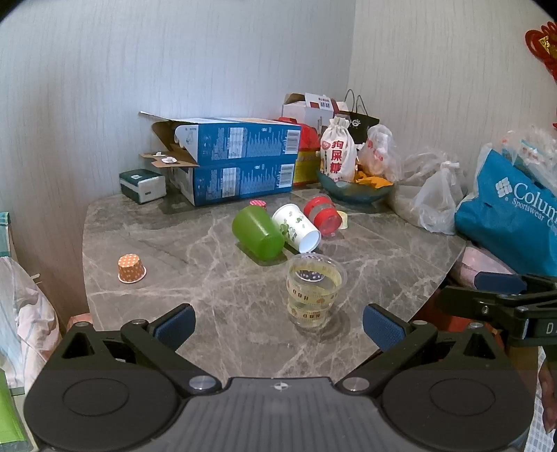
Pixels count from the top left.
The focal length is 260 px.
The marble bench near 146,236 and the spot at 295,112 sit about 72.2 centimeters from each other.
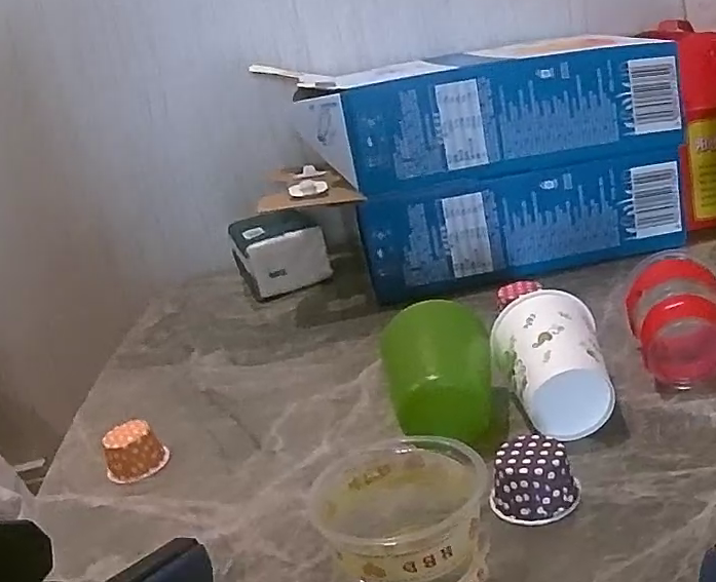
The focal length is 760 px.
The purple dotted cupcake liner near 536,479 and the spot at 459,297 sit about 34.7 centimeters from each other.
